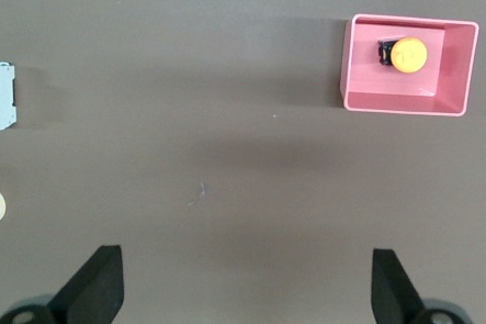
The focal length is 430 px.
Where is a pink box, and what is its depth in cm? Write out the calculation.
Position in the image: (372, 87)
Edge pixels: (343, 60), (471, 70)
Size in the image = √((471 − 343)² + (70 − 60)²) = 128 px
Physical size ≈ 15.0 cm
Distance = focal length × physical size ÷ size in the image = 430 × 15.0 ÷ 128 = 50.4 cm
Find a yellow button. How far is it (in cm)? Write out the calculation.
Position in the image: (409, 53)
Edge pixels: (391, 55), (427, 55)
Size in the image = 427 − 391 = 36 px
Physical size ≈ 3.9 cm
Distance = focal length × physical size ÷ size in the image = 430 × 3.9 ÷ 36 = 46.6 cm
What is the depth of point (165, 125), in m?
0.554
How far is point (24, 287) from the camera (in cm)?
59.4
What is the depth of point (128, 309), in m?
0.609
